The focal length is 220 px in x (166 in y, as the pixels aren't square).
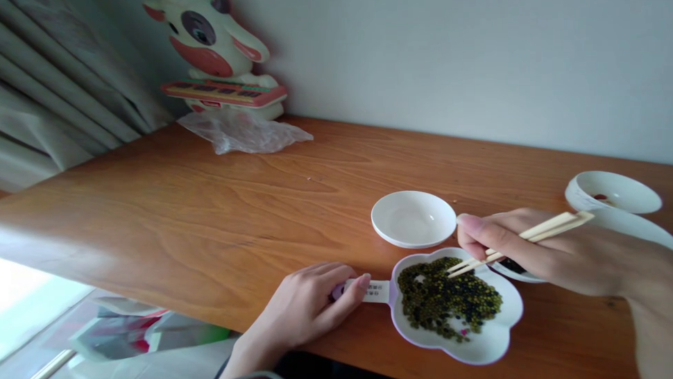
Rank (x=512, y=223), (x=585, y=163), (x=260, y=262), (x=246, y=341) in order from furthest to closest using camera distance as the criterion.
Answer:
(x=585, y=163) > (x=260, y=262) > (x=246, y=341) > (x=512, y=223)

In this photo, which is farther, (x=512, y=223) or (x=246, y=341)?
(x=246, y=341)

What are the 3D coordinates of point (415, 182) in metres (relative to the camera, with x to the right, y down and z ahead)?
(0.155, -0.019, 0.402)

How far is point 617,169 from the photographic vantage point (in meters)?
0.356

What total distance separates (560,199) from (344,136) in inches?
19.45

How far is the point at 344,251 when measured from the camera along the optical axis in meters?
0.309

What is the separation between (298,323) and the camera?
20.5cm

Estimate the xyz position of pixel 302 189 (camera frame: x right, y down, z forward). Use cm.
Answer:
(-6.1, 0.2, 43.0)

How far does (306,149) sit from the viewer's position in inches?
20.99

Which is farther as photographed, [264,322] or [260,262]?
[260,262]

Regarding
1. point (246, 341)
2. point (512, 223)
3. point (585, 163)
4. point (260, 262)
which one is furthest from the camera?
point (585, 163)

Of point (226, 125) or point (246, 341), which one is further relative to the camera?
point (226, 125)

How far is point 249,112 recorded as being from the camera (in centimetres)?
56.8

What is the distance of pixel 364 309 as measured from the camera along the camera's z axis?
0.795ft

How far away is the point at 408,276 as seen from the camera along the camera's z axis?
0.258 m

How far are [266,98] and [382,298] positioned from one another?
0.573m

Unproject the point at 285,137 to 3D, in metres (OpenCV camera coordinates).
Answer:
(-0.110, -0.154, 0.540)

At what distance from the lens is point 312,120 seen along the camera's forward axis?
2.143 ft

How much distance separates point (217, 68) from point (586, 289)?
0.758 metres

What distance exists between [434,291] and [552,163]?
0.458 meters

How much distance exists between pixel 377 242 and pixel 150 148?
0.616 meters

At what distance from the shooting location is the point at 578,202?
275 millimetres

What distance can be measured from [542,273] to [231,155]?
59.0 cm
